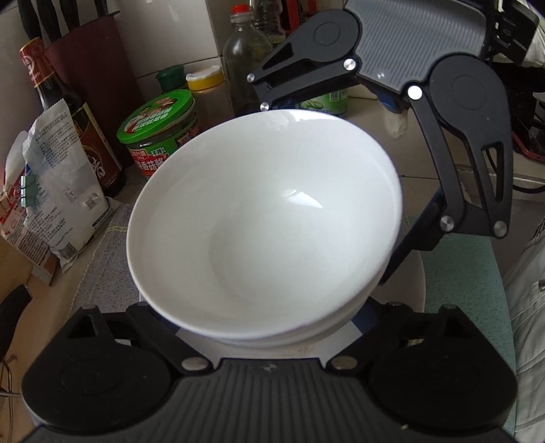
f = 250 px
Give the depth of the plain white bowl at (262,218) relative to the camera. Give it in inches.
It's 5.1 inches away.
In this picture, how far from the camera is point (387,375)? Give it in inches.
Point (387,375) sits about 2.0 inches away.
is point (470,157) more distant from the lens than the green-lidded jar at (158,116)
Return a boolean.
False
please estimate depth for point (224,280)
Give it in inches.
4.5 inches.
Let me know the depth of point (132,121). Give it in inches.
That's 10.1 inches.
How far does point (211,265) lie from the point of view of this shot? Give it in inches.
Its depth is about 4.6 inches.
